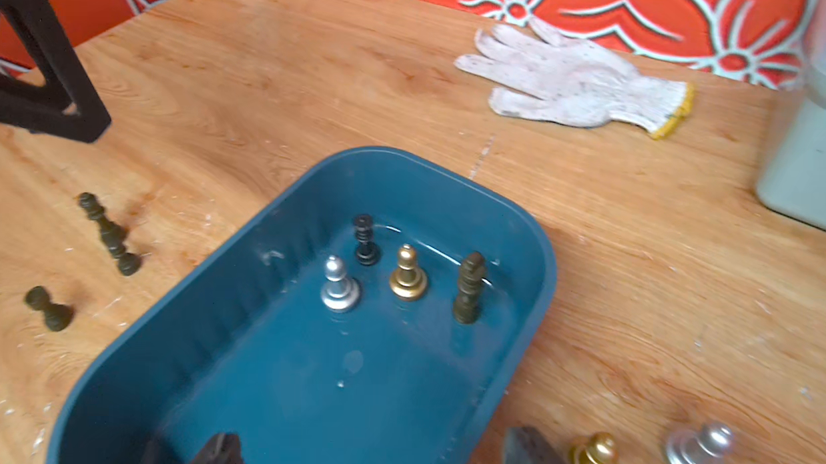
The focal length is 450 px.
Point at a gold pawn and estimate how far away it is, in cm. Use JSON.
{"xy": [410, 276], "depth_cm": 29.9}
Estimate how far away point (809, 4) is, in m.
0.405
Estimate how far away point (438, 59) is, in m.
0.511
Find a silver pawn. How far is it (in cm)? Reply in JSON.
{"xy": [695, 451], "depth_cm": 21.7}
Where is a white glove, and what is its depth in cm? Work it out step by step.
Location: (584, 87)
Endpoints: (478, 49), (670, 131)
Apparent span = √((670 - 478)² + (131 - 49)²) = 209 px
Actual span ≈ 20.4 cm
Distance = focal length · actual span / apparent span = 450 · 20.4 / 209 = 43.9 cm
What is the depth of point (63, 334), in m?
0.311
